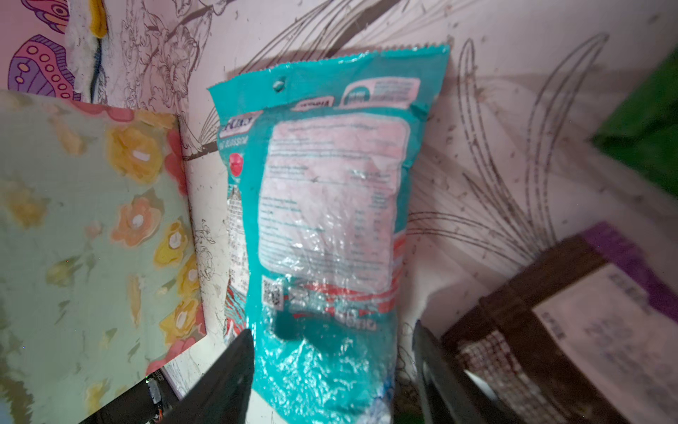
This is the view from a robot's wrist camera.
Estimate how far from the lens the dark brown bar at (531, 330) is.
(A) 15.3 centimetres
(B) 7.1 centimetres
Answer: B
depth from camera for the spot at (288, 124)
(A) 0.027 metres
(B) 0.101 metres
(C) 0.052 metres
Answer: B
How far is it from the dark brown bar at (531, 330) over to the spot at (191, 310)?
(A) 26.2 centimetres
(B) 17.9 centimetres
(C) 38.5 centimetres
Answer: A
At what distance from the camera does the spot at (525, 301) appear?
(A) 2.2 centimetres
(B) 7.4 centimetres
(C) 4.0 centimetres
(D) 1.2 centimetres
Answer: B
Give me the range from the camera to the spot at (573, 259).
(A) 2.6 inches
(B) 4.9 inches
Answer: A
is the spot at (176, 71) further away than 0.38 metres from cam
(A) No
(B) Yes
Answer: A
